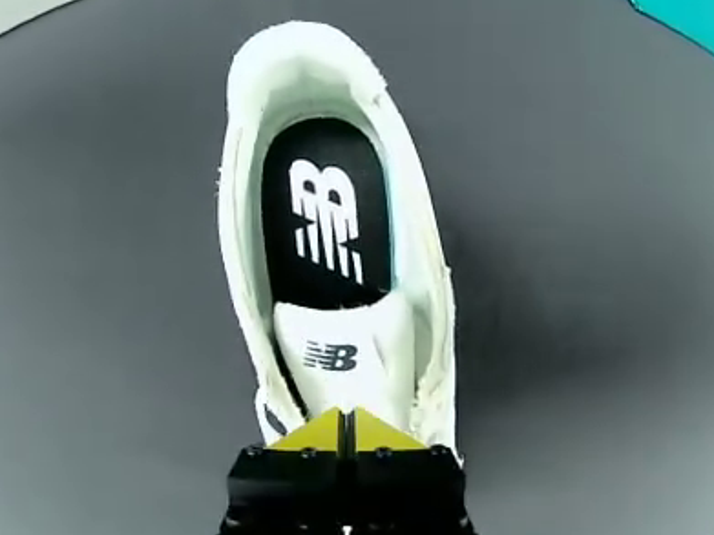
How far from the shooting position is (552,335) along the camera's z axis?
22.4cm

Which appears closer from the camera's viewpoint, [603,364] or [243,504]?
[243,504]

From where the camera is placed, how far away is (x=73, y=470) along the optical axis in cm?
22.6

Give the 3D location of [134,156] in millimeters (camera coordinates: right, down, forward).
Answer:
(-142, -71, 208)

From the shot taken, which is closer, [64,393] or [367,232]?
[367,232]

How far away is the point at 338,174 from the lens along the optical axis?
0.17 metres

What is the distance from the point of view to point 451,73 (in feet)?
0.69

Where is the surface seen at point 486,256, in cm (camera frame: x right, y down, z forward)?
(7.7, -0.7, 21.9)

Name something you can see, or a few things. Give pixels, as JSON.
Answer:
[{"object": "tongue", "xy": [331, 356]}]

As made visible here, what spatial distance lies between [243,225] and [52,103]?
0.23 meters

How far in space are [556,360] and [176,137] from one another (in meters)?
0.28

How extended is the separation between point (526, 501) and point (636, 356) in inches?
5.43

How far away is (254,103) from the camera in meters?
0.12

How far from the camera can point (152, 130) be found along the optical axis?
8.14 inches

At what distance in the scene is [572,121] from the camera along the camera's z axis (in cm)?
21.3

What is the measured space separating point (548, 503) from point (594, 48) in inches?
13.79

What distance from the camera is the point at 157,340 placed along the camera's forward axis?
0.22 m

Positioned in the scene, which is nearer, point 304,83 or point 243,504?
point 243,504
